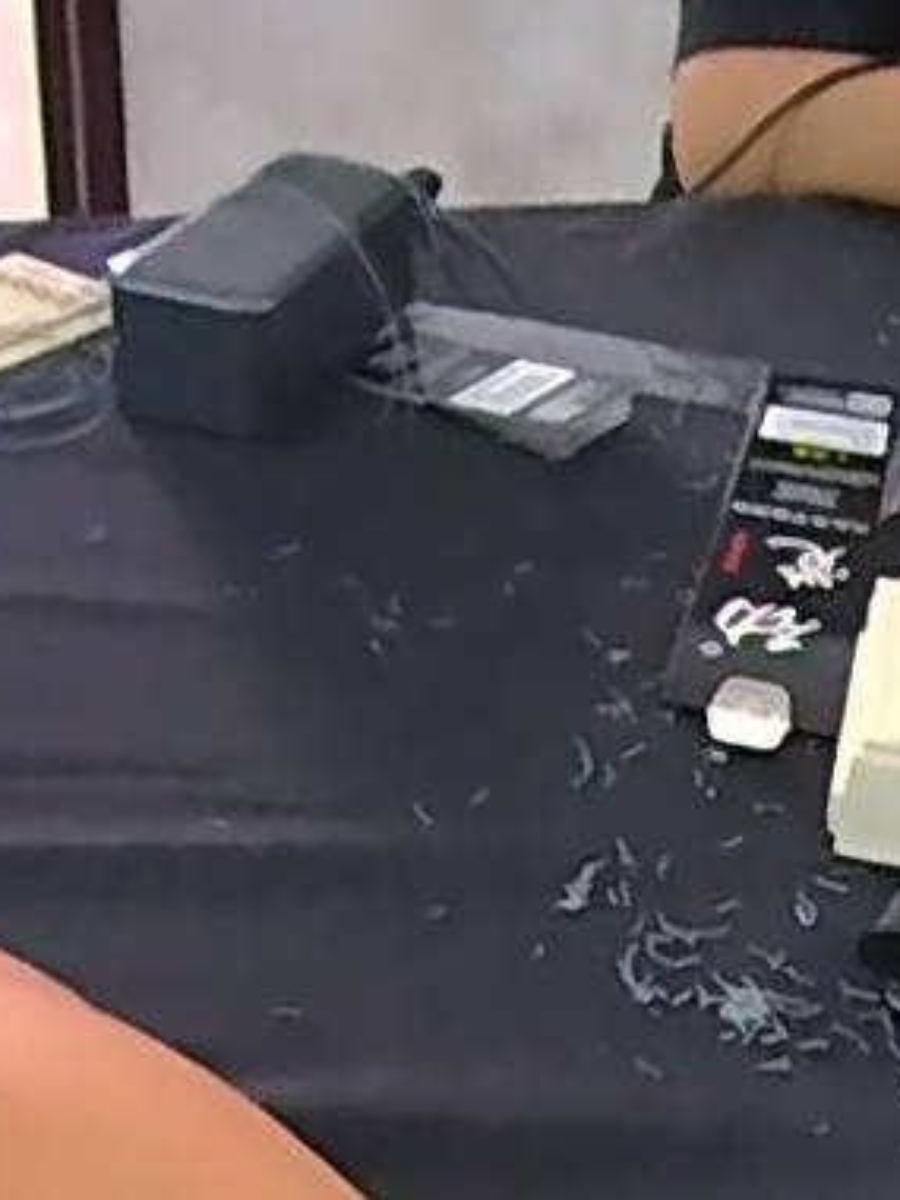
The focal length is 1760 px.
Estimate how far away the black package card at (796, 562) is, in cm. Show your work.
Opposite edges: (830, 379), (734, 747)
True span ≈ 11.5 cm
Span in pixels = sqrt((830 - 734)^2 + (747 - 379)^2) = 380 px
Depth = focal length * true span / span in pixels = 1760 * 11.5 / 380 = 53.3 cm
